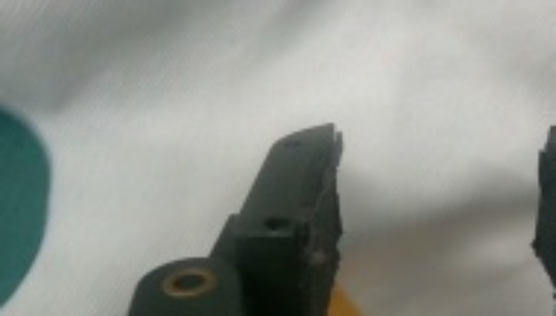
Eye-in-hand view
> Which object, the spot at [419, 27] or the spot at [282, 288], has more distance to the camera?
the spot at [419, 27]
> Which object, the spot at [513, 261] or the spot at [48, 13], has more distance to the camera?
the spot at [513, 261]
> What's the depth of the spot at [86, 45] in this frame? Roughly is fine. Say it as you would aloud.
twelve centimetres
